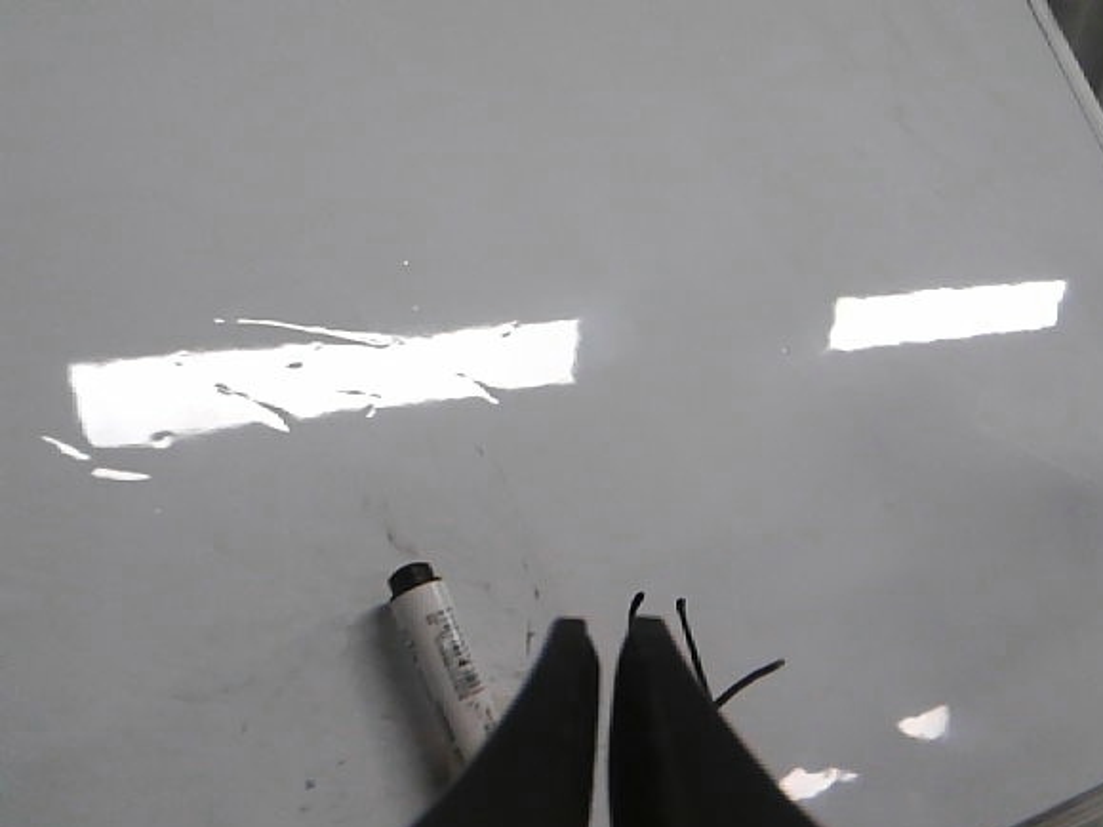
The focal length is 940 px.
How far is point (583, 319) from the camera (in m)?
0.35
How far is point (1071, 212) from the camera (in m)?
0.53
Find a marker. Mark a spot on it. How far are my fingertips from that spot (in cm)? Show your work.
Where the fingertips would meet: pixel (607, 686), depth ≈ 11.6 cm
Marker: pixel (421, 605), depth ≈ 26.4 cm
Ahead = object depth - fingertip depth = 26.4 - 11.6 = 14.8 cm
Right of the fingertips ≈ -5.3 cm
Down from the fingertips ≈ 1.9 cm
Total distance = √(ahead² + right² + down²) = √(14.8² + (-5.3)² + 1.9²) = 15.8 cm
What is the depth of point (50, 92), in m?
0.29
